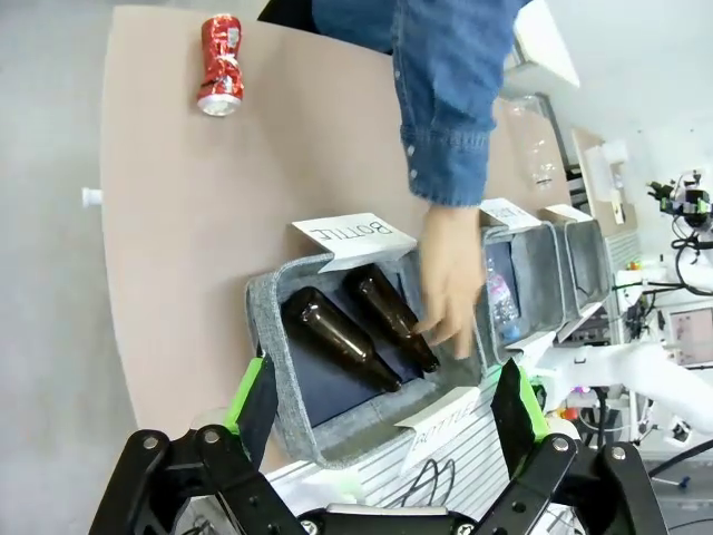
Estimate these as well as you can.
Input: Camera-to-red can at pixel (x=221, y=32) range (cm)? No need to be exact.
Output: approx. 39cm
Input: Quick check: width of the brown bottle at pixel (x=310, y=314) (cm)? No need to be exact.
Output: approx. 5cm
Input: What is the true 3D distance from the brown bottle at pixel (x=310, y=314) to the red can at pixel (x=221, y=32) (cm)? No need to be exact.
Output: approx. 34cm
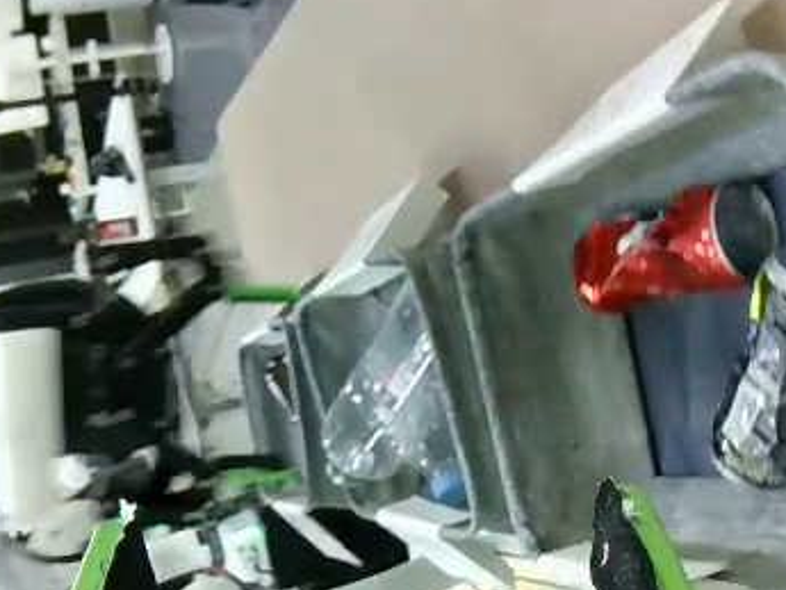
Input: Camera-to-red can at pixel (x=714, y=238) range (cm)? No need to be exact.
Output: approx. 37cm
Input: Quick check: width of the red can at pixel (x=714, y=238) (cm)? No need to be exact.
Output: approx. 5cm
